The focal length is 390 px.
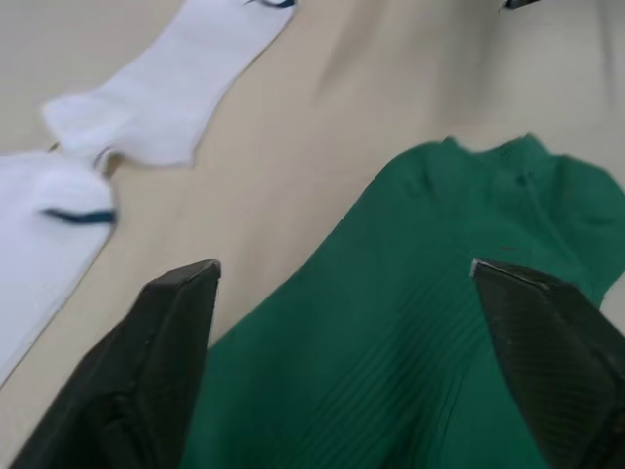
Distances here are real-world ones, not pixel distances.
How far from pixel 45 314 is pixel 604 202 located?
0.909 ft

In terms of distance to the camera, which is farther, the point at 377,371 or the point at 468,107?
the point at 468,107

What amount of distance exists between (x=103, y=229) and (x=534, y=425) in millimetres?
212

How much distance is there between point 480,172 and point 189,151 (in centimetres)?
16.9

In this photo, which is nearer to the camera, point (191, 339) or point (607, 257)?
point (191, 339)

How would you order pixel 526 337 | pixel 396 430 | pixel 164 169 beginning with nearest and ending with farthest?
pixel 526 337 < pixel 396 430 < pixel 164 169

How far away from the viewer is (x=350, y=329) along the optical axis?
158 mm

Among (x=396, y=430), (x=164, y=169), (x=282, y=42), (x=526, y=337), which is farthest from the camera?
(x=282, y=42)

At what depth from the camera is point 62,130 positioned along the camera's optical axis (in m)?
0.246

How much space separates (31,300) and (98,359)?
16.8 cm

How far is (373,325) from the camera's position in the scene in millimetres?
158

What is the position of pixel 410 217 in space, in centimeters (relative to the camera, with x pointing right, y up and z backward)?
(4.7, 0.7, -18.8)

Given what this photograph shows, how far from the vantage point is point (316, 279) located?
0.575 feet

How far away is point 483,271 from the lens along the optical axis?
96 mm

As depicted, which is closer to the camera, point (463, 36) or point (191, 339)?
point (191, 339)

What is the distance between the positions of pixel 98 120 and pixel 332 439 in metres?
0.240

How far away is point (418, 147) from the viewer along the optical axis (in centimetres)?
21.5

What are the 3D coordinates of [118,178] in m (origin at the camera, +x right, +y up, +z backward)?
(-0.116, 0.031, -0.231)

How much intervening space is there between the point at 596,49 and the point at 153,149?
29.5 centimetres

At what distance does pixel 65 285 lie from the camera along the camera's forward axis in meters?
0.194

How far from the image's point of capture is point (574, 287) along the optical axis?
0.073m

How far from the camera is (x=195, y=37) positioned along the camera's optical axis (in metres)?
0.305

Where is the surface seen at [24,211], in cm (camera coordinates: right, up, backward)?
(-16.2, 1.1, -21.5)
